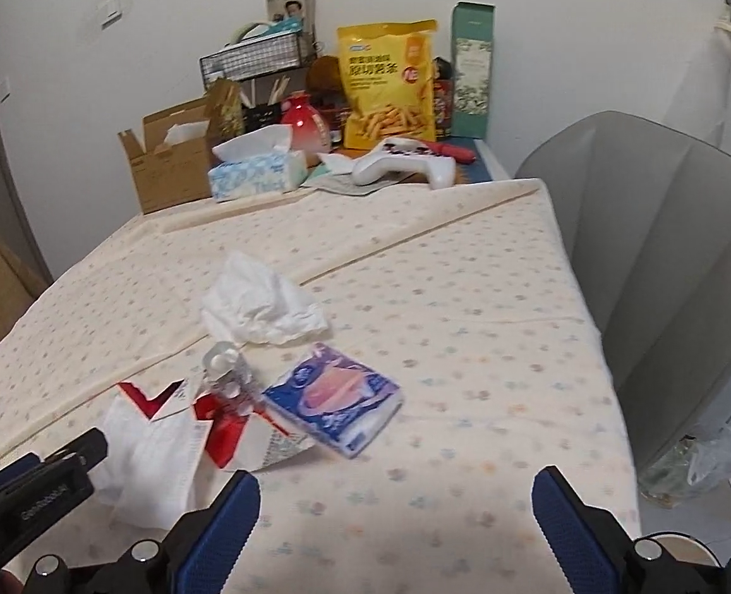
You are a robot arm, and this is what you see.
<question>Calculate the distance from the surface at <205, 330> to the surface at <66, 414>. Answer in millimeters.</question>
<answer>about 151 mm</answer>
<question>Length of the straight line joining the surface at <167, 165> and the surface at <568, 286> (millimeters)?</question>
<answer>about 636 mm</answer>
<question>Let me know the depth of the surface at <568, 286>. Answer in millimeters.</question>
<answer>about 335 mm</answer>
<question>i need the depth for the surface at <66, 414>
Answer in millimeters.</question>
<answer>about 250 mm</answer>
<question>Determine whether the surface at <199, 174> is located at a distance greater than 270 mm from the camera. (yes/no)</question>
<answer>yes</answer>
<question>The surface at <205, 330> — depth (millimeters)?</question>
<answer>about 312 mm</answer>
